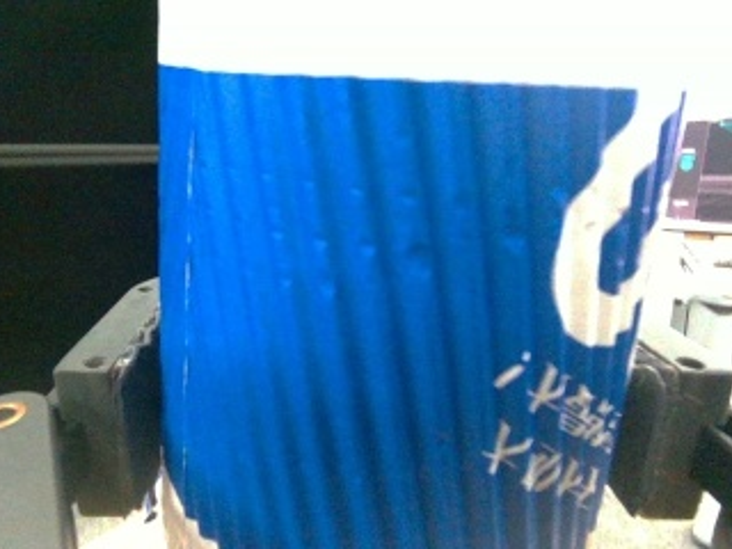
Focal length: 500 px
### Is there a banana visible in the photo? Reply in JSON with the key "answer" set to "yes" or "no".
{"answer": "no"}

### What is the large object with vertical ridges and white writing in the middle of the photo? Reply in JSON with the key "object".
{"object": "paper cup"}

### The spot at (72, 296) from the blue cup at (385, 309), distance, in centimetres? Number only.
122.4

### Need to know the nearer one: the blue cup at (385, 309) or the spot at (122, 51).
blue cup at (385, 309)

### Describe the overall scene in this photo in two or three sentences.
A ridged blue and white paper cup fills most of the view, with white lettering near its lower right. Dark gripper jaws sit on either side of it. Behind, the left side is very dark, while the right side is a bright, blurry area with some equipment.

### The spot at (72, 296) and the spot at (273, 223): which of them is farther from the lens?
spot at (72, 296)

